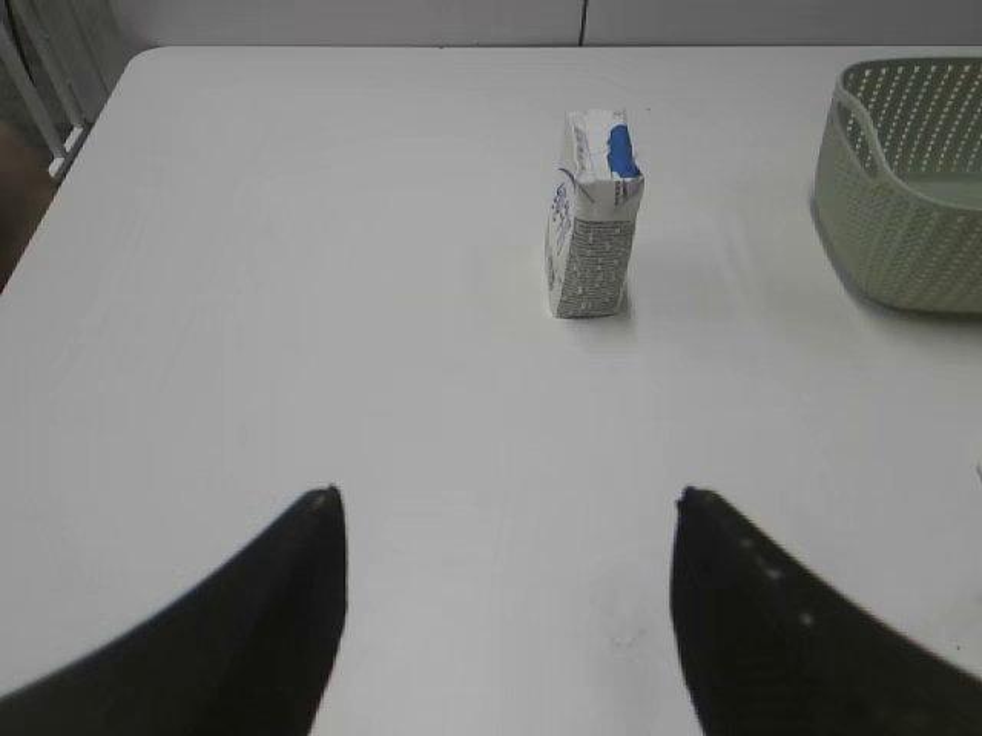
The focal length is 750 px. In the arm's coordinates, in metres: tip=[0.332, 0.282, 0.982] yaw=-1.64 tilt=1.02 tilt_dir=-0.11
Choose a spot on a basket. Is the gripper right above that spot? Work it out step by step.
Basket: at (895, 238)
Where the gripper would land: below the picture
Gap right in the picture ~ 0.234 m
Gap up in the picture ~ 0.267 m
Picture right, in the arm's axes = (cos(yaw), sin(yaw)) = (cos(-1.64), sin(-1.64)) = (-0.069, -0.998)
Picture up, in the arm's axes = (-sin(yaw), cos(yaw)) = (0.998, -0.069)
Move = gap right * picture right + gap up * picture up = 0.234 * (-0.069, -0.998) + 0.267 * (0.998, -0.069) = (0.250, -0.252) m
Goal = tip + move = (0.332, 0.282) + (0.250, -0.252) = (0.582, 0.030) m
Distance to move = sqrt(0.250**2 + (-0.252)**2) = 0.355 m
Lined up (within 0.02 m)? 0.355 >= 0.02, so no
